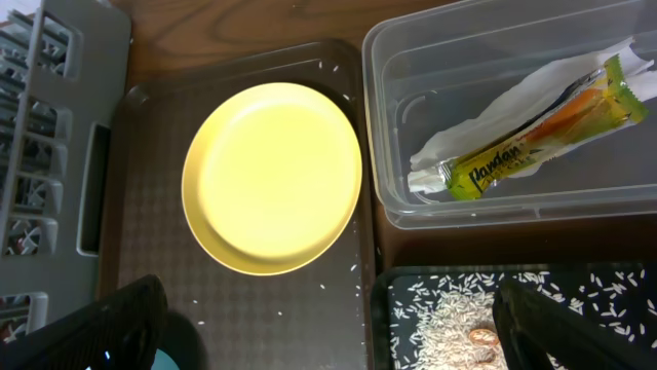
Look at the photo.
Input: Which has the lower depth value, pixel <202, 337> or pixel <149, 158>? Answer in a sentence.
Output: Pixel <202, 337> is nearer.
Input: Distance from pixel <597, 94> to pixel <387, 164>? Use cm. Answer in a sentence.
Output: That's roughly 15.6 cm.
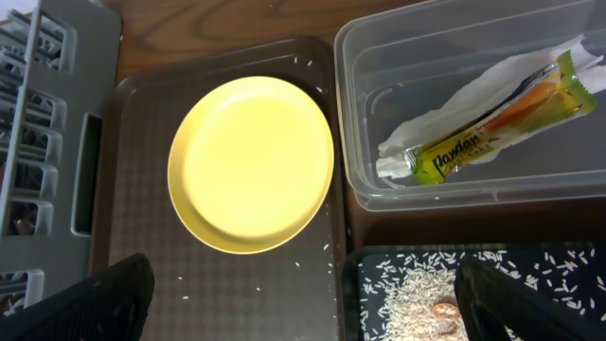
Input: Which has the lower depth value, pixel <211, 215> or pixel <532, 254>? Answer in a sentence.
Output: Pixel <532, 254> is nearer.
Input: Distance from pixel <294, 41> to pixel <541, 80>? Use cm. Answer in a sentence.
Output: That's roughly 23.3 cm.
